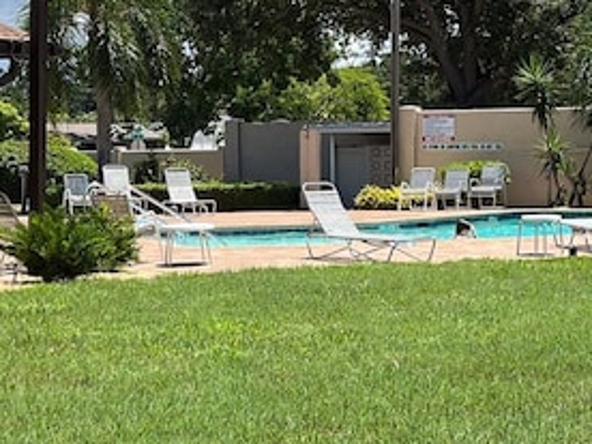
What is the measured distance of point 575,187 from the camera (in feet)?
91.5

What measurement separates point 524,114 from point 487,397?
22.9 m

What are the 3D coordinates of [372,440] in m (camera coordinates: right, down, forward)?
(0.32, 0.93, 5.49)

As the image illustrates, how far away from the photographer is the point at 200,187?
91.9ft

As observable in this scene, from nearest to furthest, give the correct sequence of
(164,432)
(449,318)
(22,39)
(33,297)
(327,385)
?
(164,432) → (327,385) → (449,318) → (33,297) → (22,39)

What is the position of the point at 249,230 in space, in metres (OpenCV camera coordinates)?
(-0.79, 0.15, 21.93)

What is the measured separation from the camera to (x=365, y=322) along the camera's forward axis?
8.94 metres

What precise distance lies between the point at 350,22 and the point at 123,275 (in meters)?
28.2

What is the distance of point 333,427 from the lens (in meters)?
5.78

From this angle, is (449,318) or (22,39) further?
(22,39)

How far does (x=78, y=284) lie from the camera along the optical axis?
11.6 m

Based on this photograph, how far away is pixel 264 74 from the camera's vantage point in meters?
45.0

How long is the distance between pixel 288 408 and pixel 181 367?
49.7 inches

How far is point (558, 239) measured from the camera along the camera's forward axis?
54.7 ft

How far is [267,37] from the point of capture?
1523 inches

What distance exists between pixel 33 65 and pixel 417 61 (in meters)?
32.6

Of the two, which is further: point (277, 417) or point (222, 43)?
point (222, 43)

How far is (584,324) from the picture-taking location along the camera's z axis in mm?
8692

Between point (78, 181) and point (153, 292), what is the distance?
1187cm

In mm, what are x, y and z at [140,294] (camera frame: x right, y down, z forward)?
(-1299, 609, 10714)

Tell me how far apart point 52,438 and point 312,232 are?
50.7 feet

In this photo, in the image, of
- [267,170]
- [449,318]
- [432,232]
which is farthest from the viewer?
[267,170]

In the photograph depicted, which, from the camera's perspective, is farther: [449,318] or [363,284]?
[363,284]
